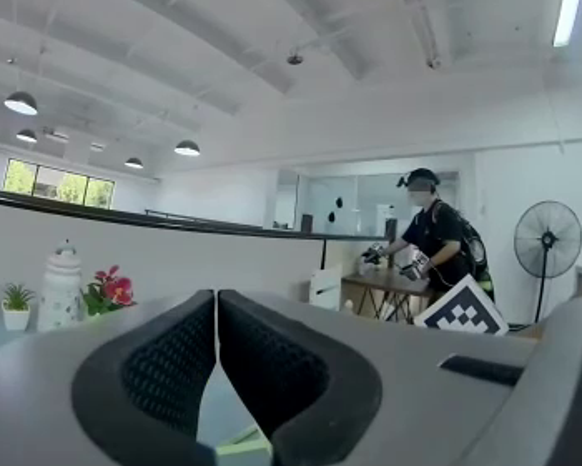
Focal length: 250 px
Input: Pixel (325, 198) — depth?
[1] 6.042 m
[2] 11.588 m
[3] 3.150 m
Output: 1
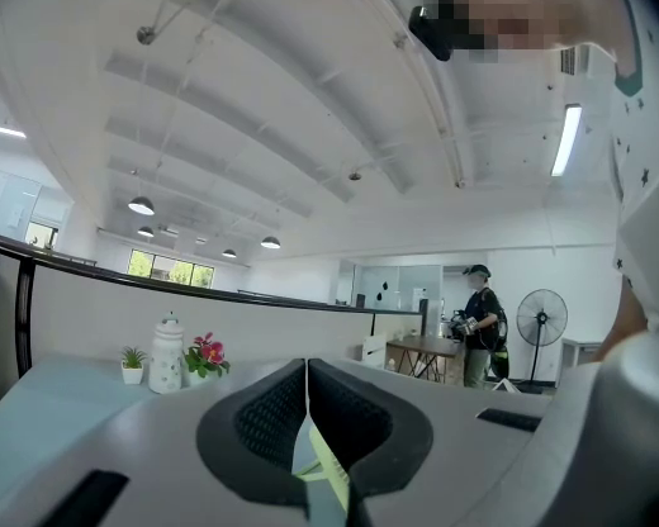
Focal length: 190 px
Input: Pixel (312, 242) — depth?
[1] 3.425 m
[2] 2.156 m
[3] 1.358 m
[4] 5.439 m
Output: 4
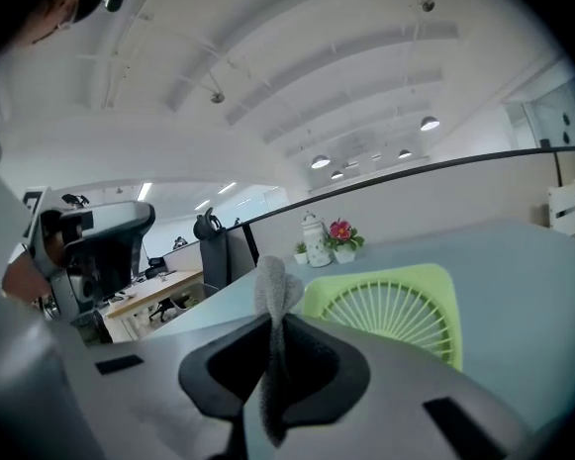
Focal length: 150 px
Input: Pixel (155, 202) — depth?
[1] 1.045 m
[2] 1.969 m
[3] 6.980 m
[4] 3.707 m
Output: 4
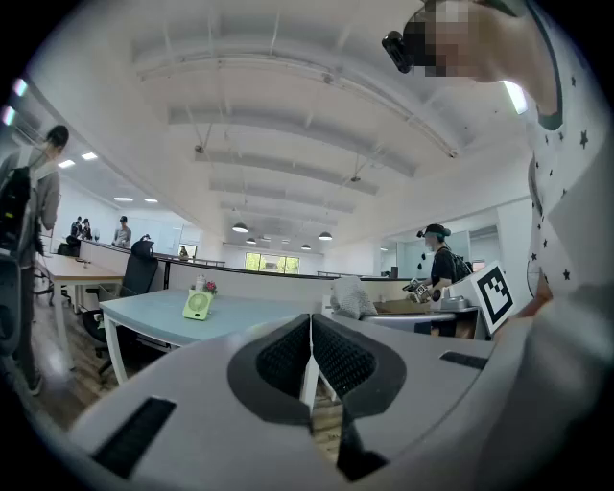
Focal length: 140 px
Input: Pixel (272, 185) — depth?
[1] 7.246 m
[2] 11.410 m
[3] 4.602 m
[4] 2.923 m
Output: 3
